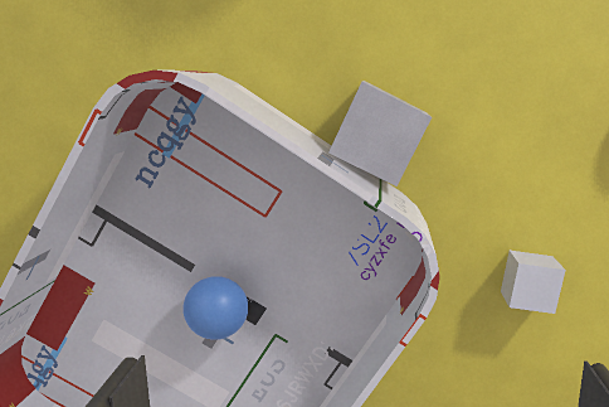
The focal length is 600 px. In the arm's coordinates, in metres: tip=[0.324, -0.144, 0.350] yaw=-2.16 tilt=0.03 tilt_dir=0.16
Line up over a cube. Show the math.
Cube: pixel (532, 281)
Spot straight below the gripper: (377, 166)
Offset right in the image ≈ 0.095 m
Offset up in the image ≈ -0.064 m
Image right, in the arm's axes = (cos(yaw), sin(yaw)) = (cos(-2.16), sin(-2.16)) = (-0.556, -0.831)
Image up, in the arm's axes = (-sin(yaw), cos(yaw)) = (0.831, -0.556)
Move = offset right · image right + offset up · image up = 0.095 · (-0.556, -0.831) + (-0.064) · (0.831, -0.556) = (-0.106, -0.043) m
Goal = tip + move = (0.324, -0.144) + (-0.106, -0.043) = (0.218, -0.187) m
Length of the move = √((-0.106)² + (-0.043)²) = 0.114 m
Lined up before the move (within 0.02 m)? 0.114 ≥ 0.02, so no
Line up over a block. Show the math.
Block: pixel (380, 132)
Spot straight below the gripper: (377, 166)
Offset right in the image ≈ 0.001 m
Offset up in the image ≈ 0.025 m
Image right, in the arm's axes = (cos(yaw), sin(yaw)) = (cos(-2.16), sin(-2.16)) = (-0.556, -0.831)
Image up, in the arm's axes = (-sin(yaw), cos(yaw)) = (0.831, -0.556)
Move = offset right · image right + offset up · image up = 0.001 · (-0.556, -0.831) + 0.025 · (0.831, -0.556) = (0.020, -0.015) m
Goal = tip + move = (0.324, -0.144) + (0.020, -0.015) = (0.344, -0.159) m
Length of the move = √(0.020² + (-0.015)²) = 0.025 m
Lined up before the move (within 0.02 m)? 0.025 ≥ 0.02, so no
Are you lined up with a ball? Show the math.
Ball: pixel (215, 308)
Spot straight below the gripper: (377, 166)
Offset right in the image ≈ -0.096 m
Offset up in the image ≈ -0.081 m
Image right, in the arm's axes = (cos(yaw), sin(yaw)) = (cos(-2.16), sin(-2.16)) = (-0.556, -0.831)
Image up, in the arm's axes = (-sin(yaw), cos(yaw)) = (0.831, -0.556)
Move = offset right · image right + offset up · image up = -0.096 · (-0.556, -0.831) + (-0.081) · (0.831, -0.556) = (-0.014, 0.125) m
Goal = tip + move = (0.324, -0.144) + (-0.014, 0.125) = (0.310, -0.019) m
Length of the move = √((-0.014)² + 0.125²) = 0.126 m
Lined up (within 0.02 m)? 0.126 ≥ 0.02, so no
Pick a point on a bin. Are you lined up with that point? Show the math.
Bin: pixel (128, 279)
Spot straight below the gripper: (377, 166)
Offset right in the image ≈ -0.162 m
Offset up in the image ≈ -0.077 m
Image right, in the arm's axes = (cos(yaw), sin(yaw)) = (cos(-2.16), sin(-2.16)) = (-0.556, -0.831)
Image up, in the arm's axes = (-sin(yaw), cos(yaw)) = (0.831, -0.556)
Move = offset right · image right + offset up · image up = -0.162 · (-0.556, -0.831) + (-0.077) · (0.831, -0.556) = (0.026, 0.177) m
Goal = tip + move = (0.324, -0.144) + (0.026, 0.177) = (0.350, 0.033) m
Length of the move = √(0.026² + 0.177²) = 0.179 m
Lined up (within 0.02 m)? 0.179 ≥ 0.02, so no
